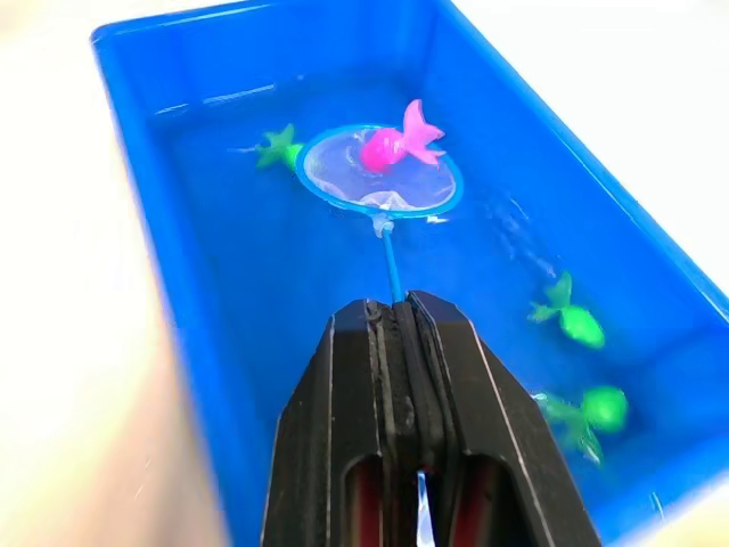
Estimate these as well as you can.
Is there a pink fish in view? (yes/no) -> yes
